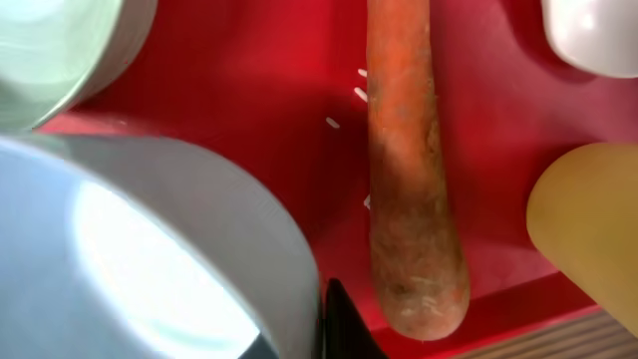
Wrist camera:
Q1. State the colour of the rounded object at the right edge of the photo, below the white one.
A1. It is yellow.

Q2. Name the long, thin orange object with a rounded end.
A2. It is a carrot.

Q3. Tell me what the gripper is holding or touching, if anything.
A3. The rim of a pale blue bowl.

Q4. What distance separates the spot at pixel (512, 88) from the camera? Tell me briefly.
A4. 5.1 inches or so.

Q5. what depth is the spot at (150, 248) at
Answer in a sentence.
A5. The spot at (150, 248) sits about 4.9 inches away.

